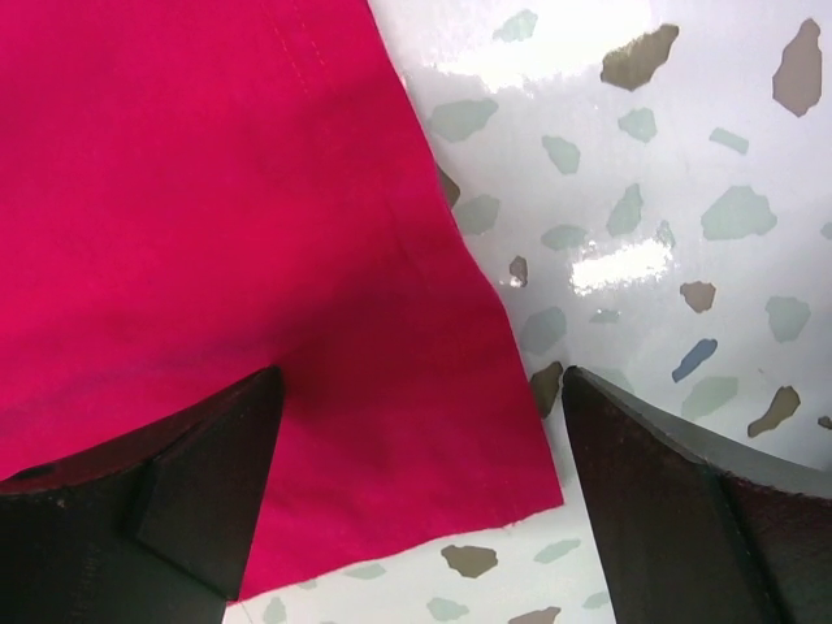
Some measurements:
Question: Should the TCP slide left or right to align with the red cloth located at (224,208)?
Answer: left

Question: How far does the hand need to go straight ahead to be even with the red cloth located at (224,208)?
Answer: around 0.026 m

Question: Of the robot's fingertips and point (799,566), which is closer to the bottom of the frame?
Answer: point (799,566)

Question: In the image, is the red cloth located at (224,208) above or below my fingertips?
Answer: above

